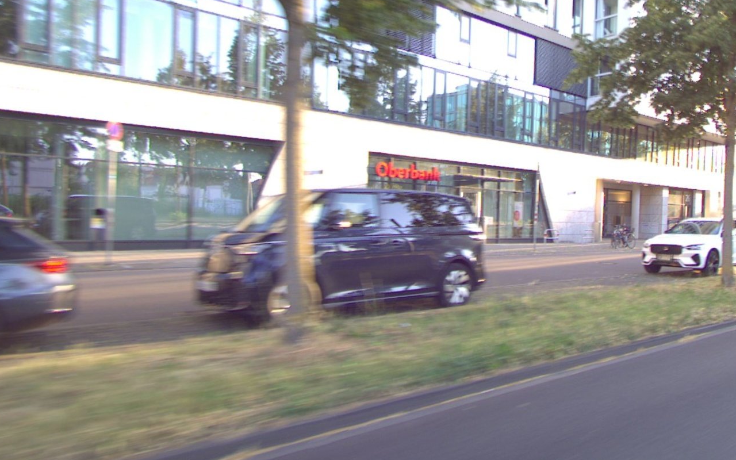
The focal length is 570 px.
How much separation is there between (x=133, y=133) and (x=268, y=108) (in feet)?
13.5

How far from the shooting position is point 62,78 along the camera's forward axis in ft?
52.8

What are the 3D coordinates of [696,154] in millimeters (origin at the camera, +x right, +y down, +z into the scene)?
(22423, -4965, 36836)

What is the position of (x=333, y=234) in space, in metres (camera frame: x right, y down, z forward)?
(-0.46, 0.06, 7.98)

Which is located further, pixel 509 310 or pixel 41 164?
pixel 41 164

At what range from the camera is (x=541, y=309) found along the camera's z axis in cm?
813

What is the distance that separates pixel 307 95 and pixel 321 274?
112 inches

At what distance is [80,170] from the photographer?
1666 cm

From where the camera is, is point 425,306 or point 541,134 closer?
point 425,306

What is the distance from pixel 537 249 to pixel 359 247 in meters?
15.2

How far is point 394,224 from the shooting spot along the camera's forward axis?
8569 mm

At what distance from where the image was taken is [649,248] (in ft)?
51.0

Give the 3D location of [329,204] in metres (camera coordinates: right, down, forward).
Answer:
(-0.62, -0.40, 9.69)

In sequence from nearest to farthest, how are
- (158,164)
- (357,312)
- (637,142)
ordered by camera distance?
1. (357,312)
2. (158,164)
3. (637,142)

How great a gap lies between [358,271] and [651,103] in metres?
8.85

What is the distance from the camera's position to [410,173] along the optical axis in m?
22.8

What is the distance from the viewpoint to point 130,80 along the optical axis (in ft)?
56.5

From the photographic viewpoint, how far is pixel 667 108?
1252 centimetres

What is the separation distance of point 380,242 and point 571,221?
23040 millimetres

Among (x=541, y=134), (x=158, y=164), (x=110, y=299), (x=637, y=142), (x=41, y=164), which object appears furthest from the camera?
(x=637, y=142)

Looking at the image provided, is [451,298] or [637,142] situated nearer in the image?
[451,298]

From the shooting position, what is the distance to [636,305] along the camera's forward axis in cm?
837

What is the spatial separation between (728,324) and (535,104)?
819 inches
